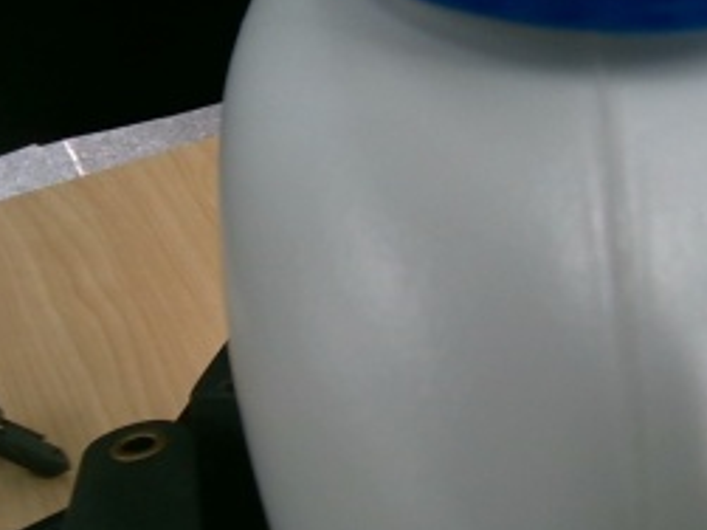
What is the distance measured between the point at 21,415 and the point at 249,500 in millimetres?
356

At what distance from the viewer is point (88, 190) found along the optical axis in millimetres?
516

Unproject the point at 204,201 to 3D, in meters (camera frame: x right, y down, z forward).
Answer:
(-0.116, -0.050, 0.504)

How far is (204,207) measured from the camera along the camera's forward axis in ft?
1.638

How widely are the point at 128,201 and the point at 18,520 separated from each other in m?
0.249

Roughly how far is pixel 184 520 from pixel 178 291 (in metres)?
0.390

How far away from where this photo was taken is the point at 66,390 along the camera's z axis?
0.392m

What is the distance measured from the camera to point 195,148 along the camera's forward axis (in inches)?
21.69

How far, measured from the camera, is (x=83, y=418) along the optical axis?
37.8 centimetres

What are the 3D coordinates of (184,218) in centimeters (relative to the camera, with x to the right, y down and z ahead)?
(-12.8, -3.5, 49.2)

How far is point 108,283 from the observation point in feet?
1.474

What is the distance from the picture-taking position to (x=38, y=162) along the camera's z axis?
1.484 m

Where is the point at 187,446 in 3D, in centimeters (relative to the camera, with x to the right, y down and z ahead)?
(-2.0, 2.3, 7.8)

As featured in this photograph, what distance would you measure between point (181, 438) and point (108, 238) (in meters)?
0.431

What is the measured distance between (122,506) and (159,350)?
355 mm

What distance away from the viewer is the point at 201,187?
51.7 centimetres

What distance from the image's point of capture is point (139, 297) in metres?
0.439
